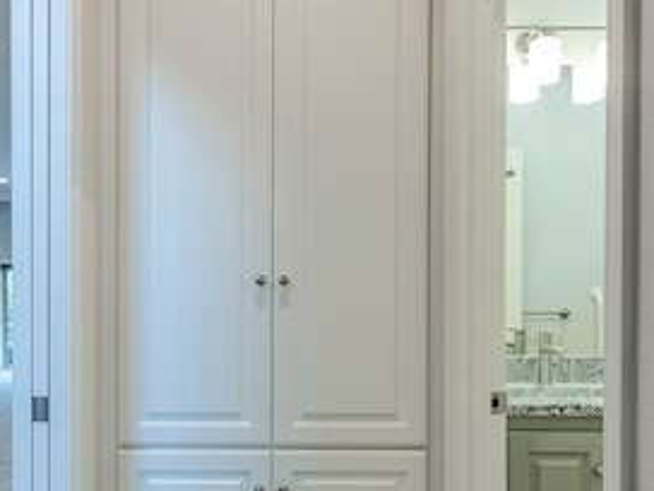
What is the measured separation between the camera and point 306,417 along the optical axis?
1709 mm

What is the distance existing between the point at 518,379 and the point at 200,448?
1253mm

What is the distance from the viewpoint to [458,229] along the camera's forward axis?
65.8 inches

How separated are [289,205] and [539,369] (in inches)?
47.2

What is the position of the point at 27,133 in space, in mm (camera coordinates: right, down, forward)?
(-690, -252, 1449)

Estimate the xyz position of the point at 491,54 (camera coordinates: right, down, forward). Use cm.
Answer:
(40, -46, 173)

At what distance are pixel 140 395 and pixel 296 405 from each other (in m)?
0.42

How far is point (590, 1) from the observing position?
8.31 ft

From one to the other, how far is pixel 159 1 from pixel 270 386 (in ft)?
3.53

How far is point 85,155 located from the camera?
1.56 metres

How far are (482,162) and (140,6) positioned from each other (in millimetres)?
989

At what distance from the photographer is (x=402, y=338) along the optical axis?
5.76 ft

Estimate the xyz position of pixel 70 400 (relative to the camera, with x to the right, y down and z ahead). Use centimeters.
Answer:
(-60, 36, 141)

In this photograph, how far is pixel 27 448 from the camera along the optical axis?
1.37m

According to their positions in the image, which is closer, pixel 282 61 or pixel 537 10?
pixel 282 61

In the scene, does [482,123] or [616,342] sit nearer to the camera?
[616,342]

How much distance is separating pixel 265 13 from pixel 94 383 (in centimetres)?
108

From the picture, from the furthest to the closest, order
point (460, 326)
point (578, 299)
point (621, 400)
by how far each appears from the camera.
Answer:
point (578, 299)
point (460, 326)
point (621, 400)

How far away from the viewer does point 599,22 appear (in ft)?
8.37

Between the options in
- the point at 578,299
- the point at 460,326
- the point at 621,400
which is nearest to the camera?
the point at 621,400

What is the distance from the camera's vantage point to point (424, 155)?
1.80 meters

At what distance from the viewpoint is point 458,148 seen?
67.1 inches

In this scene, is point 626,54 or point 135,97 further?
point 135,97
